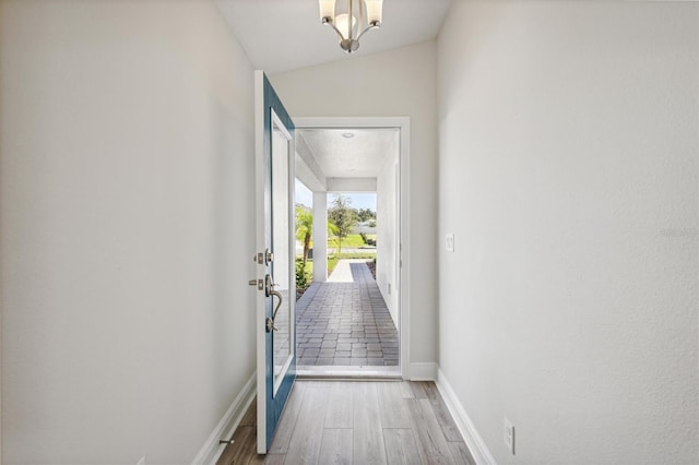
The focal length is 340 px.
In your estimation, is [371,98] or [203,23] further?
[371,98]

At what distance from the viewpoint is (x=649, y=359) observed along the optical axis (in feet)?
2.55

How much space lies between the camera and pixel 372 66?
2.74 m

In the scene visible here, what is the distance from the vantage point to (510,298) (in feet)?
4.71

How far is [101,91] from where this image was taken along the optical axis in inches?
40.9

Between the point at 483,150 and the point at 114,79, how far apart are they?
5.25 ft

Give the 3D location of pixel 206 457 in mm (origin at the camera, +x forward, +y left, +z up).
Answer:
(1692, 716, -1133)

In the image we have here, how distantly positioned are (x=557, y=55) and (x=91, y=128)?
58.1 inches

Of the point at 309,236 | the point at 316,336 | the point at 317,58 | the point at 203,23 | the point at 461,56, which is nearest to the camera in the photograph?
the point at 203,23

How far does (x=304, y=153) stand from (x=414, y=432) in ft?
14.1

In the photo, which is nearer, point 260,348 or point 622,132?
point 622,132

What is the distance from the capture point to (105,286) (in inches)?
41.2

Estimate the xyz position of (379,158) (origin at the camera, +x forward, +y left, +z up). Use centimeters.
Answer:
(622, -55, 136)

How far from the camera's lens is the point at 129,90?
1.16m

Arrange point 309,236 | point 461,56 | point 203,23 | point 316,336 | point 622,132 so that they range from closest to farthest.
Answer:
point 622,132
point 203,23
point 461,56
point 316,336
point 309,236

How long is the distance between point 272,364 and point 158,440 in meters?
0.76

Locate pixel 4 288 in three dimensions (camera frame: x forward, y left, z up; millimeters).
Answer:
(800, 818, -134)

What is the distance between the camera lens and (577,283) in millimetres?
1009

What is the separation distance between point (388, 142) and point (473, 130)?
3.23m

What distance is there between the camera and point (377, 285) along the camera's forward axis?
779 centimetres

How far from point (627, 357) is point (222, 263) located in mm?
1838

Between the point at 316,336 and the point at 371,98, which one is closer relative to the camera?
the point at 371,98

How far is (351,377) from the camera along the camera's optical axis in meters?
2.74
